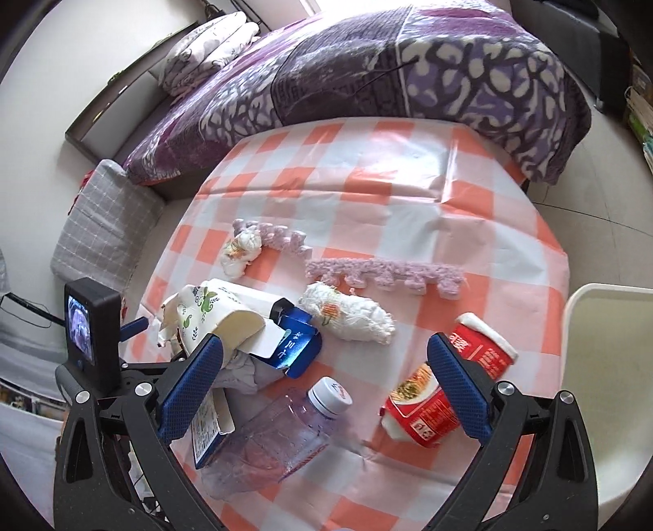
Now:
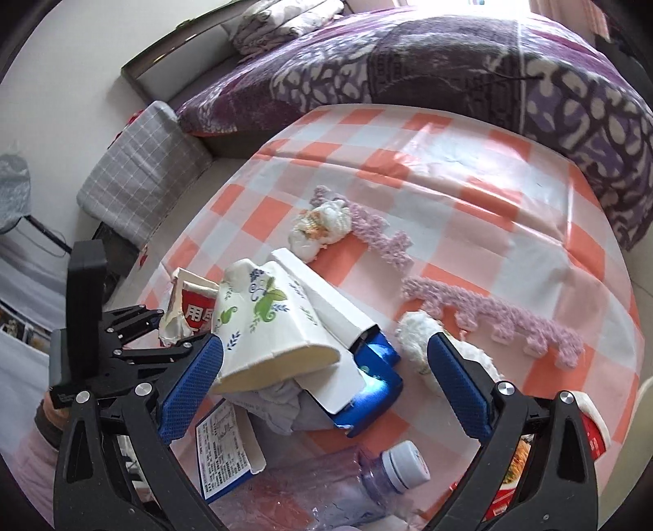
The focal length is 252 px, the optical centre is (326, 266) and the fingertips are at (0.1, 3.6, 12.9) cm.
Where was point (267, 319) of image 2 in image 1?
[209, 309]
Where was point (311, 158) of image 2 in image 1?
[236, 190]
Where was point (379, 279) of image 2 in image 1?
[292, 270]
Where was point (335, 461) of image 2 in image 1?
[280, 402]
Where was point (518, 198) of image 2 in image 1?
[393, 176]
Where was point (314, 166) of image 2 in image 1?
[239, 196]
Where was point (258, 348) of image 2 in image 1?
[208, 328]
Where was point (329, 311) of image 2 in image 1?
[251, 300]
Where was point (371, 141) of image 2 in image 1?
[279, 163]
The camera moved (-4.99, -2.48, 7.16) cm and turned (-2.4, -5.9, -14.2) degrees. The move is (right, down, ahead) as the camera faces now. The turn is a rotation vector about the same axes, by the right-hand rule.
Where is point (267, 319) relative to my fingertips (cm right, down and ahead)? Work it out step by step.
Match in image 1: (209, 309)
Lens distortion: small
With the camera's turn undone = (209, 309) rotated by (2.4, 5.9, 14.2) degrees = (234, 271)
Disparity in y = 271 − 319 = -48 px
Pixels from centre = 271 − 266 = 5 px
Depth = (focal length × move down − pixels from centre × move ahead) / disparity = (252 × (-2.48) − 5 × 7.16) / (-48) = (-624.96 − 35.8) / (-48) = -660.76 / (-48) = 13.8 cm
Right of the camera = (x − centre x) × depth / focal length = (267 − 326) × 13.8 / 252 = -3.2 cm
Down from the camera = (y − centre y) × depth / focal length = (319 − 266) × 13.8 / 252 = 2.9 cm
Offset = (right, down, depth) − fingertips = (-3.2, 2.9, 13.8) − (0.1, 3.6, 12.9) = (-3.3, -0.7, 0.9) cm
Between the fingers? maybe
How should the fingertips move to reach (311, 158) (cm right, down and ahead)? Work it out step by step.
Match in image 1: (236, 190)
Lens distortion: too large to triangulate
Estimated depth ≈ 31.2 cm
Right of the camera ≈ -2.0 cm
Down from the camera ≈ -14.3 cm
Offset = (right, down, depth) − fingertips = (-2.0, -14.3, 31.2) − (0.1, 3.6, 12.9) = (-2.1, -17.9, 18.3) cm
Between the fingers? no
